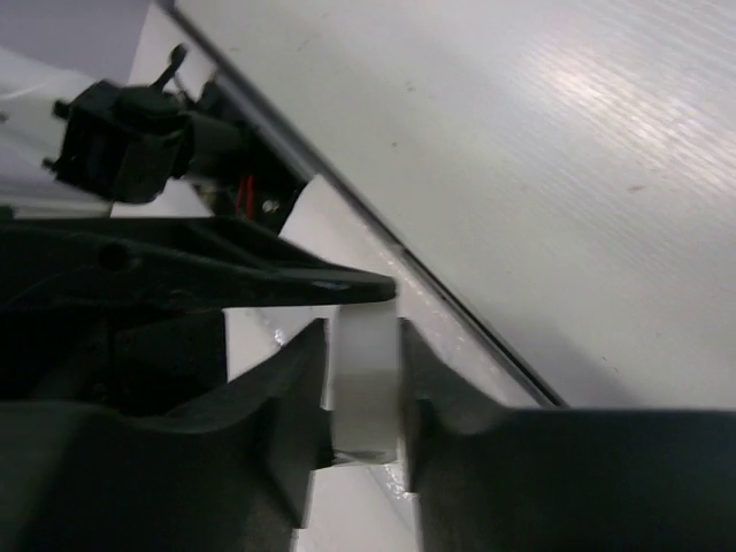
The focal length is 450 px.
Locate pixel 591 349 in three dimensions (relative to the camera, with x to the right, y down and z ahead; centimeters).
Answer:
(11.3, 4.0, 23.7)

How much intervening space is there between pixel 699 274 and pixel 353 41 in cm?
28.2

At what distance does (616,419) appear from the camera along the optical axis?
1.33 inches

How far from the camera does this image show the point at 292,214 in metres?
0.39

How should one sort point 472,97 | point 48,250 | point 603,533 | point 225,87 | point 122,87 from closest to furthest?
point 603,533 < point 48,250 < point 472,97 < point 122,87 < point 225,87

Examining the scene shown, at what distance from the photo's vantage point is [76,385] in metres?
0.14

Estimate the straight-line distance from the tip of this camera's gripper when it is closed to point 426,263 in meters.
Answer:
0.16

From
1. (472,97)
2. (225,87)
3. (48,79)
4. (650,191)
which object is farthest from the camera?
(225,87)

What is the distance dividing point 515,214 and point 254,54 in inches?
12.43

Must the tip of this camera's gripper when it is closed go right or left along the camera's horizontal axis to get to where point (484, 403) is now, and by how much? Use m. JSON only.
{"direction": "right", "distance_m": 0.025}

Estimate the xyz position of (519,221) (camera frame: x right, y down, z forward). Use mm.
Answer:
(82, -30, 262)

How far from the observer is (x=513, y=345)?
265mm

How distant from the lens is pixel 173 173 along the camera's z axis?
37.9cm

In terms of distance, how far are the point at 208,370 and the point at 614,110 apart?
22.9 cm

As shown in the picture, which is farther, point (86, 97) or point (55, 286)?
point (86, 97)

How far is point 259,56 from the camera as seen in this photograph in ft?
1.40

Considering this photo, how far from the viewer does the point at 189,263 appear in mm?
125

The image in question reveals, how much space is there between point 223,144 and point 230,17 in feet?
0.53

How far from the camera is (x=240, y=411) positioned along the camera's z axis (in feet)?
0.25

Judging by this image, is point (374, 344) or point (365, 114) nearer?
point (374, 344)

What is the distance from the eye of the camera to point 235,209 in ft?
1.46

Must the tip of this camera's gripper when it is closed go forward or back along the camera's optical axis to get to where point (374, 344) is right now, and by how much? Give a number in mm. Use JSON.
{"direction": "back", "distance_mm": 18}

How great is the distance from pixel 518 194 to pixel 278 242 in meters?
0.15

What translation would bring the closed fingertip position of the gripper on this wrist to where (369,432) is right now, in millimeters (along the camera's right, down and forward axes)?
(3, 26, -22)

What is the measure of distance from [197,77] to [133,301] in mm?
455

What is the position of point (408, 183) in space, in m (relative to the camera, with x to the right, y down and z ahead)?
(0.021, -0.062, 0.314)

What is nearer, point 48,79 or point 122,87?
point 48,79
